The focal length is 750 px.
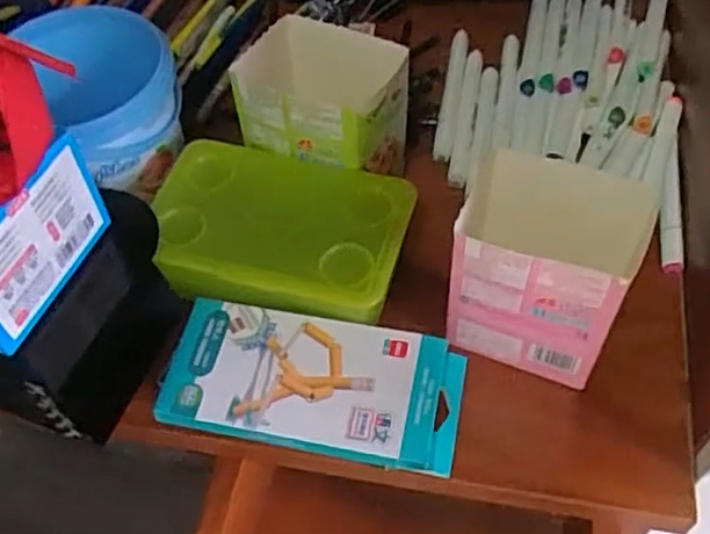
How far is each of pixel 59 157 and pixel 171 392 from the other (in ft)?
0.508

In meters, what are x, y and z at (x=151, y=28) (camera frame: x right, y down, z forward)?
(-0.146, -0.171, 0.535)

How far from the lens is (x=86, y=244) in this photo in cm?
46.5

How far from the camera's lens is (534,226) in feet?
1.421

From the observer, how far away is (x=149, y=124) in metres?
0.518

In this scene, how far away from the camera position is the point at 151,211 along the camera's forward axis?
496mm

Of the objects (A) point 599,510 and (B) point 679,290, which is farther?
(B) point 679,290

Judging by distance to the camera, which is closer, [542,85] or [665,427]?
[665,427]

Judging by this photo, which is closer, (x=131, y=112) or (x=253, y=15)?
(x=131, y=112)

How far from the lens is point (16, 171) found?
38.1cm

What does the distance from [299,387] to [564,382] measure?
0.175 metres

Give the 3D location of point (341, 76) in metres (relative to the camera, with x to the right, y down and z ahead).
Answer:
(-0.009, -0.127, 0.497)

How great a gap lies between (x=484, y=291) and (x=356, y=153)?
132 mm

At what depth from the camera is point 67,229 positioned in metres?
0.442

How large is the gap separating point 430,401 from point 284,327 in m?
0.106

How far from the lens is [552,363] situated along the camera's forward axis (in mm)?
478

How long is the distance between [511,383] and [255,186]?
218 mm

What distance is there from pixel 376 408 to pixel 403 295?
0.444 ft

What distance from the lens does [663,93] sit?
620 millimetres

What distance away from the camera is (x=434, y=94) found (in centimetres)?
65.6

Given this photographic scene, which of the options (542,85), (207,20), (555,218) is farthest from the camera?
(207,20)

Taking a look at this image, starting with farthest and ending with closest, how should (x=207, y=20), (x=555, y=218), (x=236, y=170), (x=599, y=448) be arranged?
(x=207, y=20) → (x=236, y=170) → (x=599, y=448) → (x=555, y=218)

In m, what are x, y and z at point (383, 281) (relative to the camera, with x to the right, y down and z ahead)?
(0.017, 0.009, 0.456)
